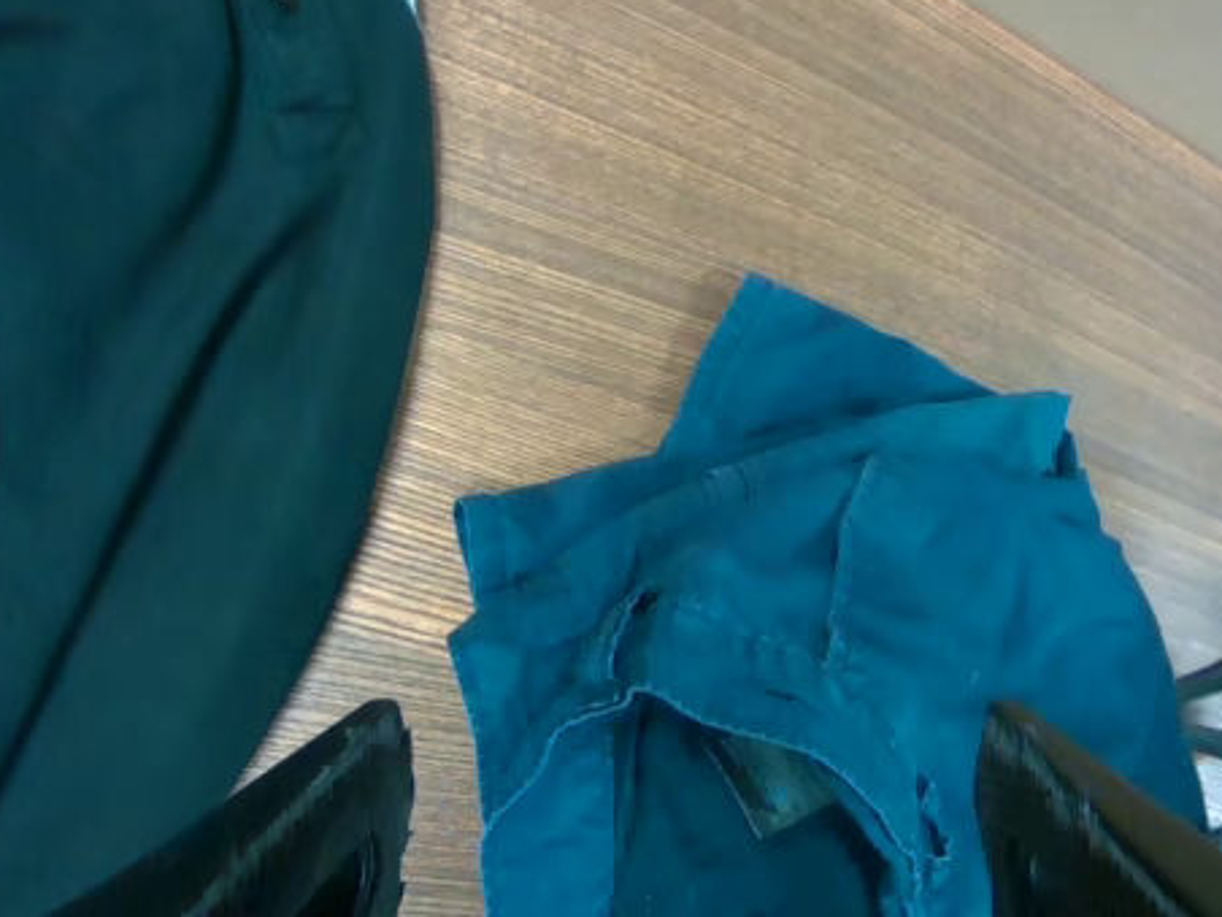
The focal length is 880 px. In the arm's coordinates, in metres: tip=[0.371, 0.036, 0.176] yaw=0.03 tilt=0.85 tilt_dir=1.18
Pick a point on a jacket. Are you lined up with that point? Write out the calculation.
Jacket: pixel (82, 350)
Spot straight below the gripper: (428, 714)
Offset right in the picture ≈ -0.098 m
Offset up in the picture ≈ 0.087 m
Picture right, in the arm's axes = (cos(yaw), sin(yaw)) = (cos(0.03), sin(0.03)) = (1.000, 0.030)
Picture up, in the arm's axes = (-sin(yaw), cos(yaw)) = (-0.030, 1.000)
Move = offset right * picture right + offset up * picture up = -0.098 * (1.000, 0.030) + 0.087 * (-0.030, 1.000) = (-0.101, 0.084) m
Goal = tip + move = (0.371, 0.036) + (-0.101, 0.084) = (0.270, 0.120) m
Distance to move = sqrt((-0.101)^2 + 0.084^2) = 0.131 m
Lined up (within 0.02 m)? 0.131 >= 0.02, so no
